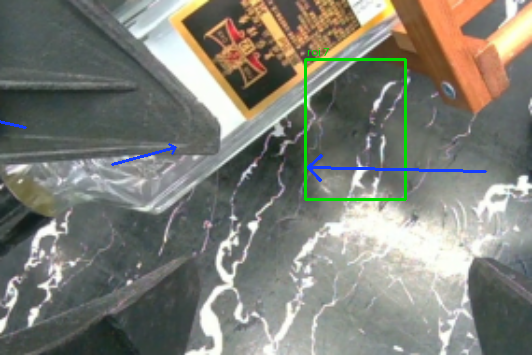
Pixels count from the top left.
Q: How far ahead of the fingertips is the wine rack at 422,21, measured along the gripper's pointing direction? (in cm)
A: 6 cm
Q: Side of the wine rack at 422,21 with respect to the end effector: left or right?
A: right
